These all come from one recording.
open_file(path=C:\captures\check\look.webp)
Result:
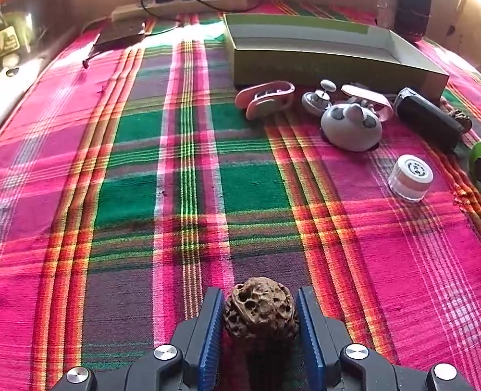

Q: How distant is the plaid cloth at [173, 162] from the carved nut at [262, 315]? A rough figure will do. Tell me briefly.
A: Around 0.12 m.
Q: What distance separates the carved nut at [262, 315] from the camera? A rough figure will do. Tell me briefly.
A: About 0.10 m from the camera.
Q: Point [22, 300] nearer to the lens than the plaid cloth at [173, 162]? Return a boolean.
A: true
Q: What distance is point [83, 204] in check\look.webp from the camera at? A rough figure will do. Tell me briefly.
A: Approximately 0.16 m.
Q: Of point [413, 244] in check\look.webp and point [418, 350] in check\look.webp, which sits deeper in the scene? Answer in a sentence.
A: My answer is point [413, 244] in check\look.webp.
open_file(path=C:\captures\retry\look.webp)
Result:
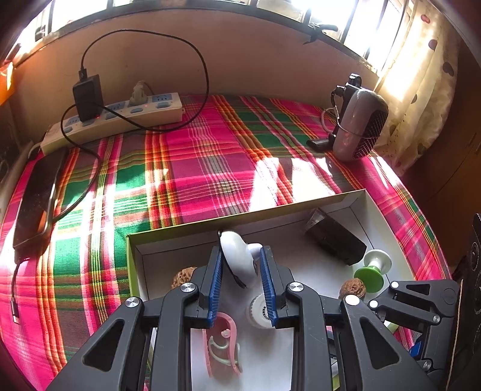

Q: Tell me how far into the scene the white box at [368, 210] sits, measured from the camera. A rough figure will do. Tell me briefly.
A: Roughly 0.18 m from the viewpoint.
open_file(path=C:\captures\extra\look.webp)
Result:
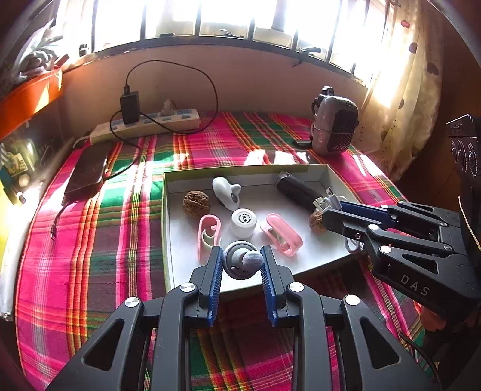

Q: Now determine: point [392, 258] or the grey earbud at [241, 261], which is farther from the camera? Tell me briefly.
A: Probably the grey earbud at [241, 261].
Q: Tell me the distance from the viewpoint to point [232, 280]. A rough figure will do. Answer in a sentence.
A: It's roughly 0.16 m from the lens.
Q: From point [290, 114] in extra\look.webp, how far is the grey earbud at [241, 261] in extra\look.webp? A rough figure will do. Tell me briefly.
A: Roughly 0.56 m in a straight line.
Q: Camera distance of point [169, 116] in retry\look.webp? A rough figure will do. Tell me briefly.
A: Maybe 0.24 m.
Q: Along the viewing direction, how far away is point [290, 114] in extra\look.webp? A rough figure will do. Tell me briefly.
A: Close to 0.54 m.
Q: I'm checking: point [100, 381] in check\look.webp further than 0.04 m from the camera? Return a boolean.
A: true
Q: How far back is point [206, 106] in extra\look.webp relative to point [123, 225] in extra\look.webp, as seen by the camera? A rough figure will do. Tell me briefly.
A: 0.26 m behind.
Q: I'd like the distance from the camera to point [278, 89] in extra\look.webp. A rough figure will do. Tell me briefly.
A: 0.47 m.
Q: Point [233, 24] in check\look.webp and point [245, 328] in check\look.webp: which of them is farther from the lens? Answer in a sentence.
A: Point [233, 24] in check\look.webp is further.
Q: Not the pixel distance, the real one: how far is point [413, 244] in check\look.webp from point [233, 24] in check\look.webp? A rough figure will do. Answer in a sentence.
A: I'd say 0.33 m.
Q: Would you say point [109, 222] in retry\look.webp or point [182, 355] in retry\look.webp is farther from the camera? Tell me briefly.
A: Probably point [109, 222] in retry\look.webp.
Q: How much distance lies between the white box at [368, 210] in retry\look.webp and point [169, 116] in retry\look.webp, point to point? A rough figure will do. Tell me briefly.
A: Best guess: 0.29 m.
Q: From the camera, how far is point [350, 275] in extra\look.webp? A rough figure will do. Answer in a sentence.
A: That's 0.18 m.
